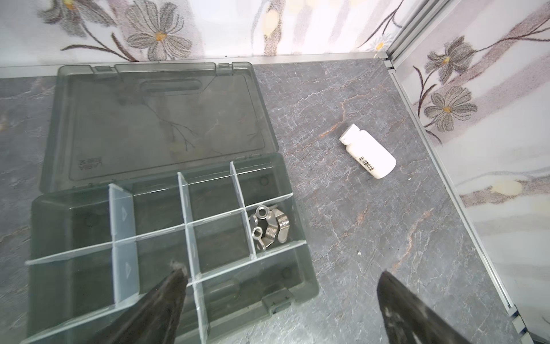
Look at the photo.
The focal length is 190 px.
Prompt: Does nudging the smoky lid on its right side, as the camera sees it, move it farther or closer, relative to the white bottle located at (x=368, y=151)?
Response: Farther.

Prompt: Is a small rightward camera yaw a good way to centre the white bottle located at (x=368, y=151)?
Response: Yes.

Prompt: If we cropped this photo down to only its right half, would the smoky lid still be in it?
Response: No.

